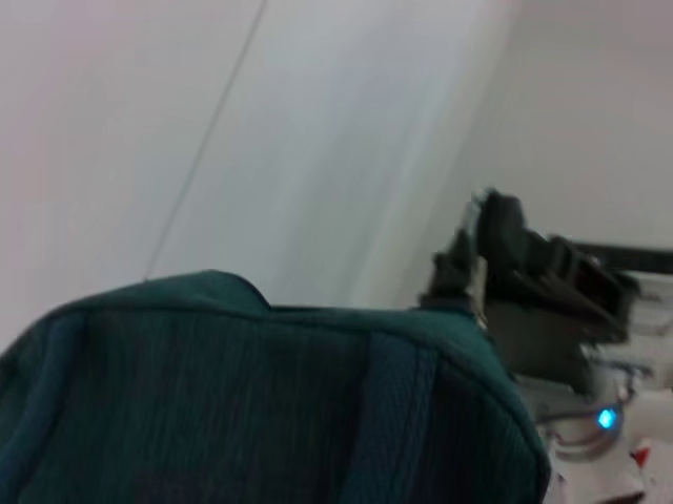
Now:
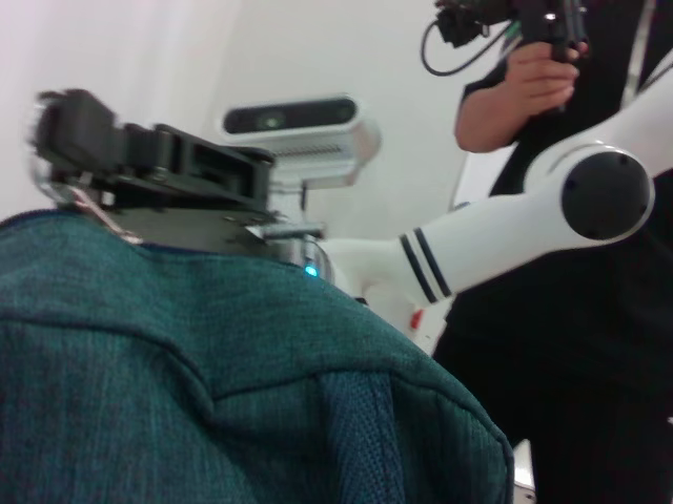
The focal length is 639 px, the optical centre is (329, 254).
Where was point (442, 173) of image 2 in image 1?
out of view
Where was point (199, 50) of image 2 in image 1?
[433, 168]
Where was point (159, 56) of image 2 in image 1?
[400, 173]
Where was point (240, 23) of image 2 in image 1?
[472, 143]
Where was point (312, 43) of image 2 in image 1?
[543, 162]
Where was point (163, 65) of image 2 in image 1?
[402, 182]
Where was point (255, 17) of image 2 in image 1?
[486, 137]
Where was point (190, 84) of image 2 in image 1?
[422, 198]
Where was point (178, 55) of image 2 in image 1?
[415, 172]
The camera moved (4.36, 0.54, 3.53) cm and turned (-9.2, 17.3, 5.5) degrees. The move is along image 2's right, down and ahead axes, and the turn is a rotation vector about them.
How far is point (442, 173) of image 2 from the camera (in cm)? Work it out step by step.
In image 1: out of view, so can't triangulate
Estimated depth ≈ 158.6 cm
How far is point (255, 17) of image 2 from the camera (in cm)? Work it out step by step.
In image 1: (486, 137)
Lens distortion: small
Corrected for the turn = (486, 137) rotated by (9.2, -17.3, -5.5) degrees = (275, 25)
Parallax in x = 275 − 255 = 20 px
Pixels from centre = 275 − 329 = -54 px
Depth = (focal length × move right − pixels from centre × move ahead) ÷ parallax = (639 × 4.36 − (-54) × 3.53) ÷ 20 = (2786.04 − (-190.62)) ÷ 20 = 2976.66 ÷ 20 = 148.8 cm
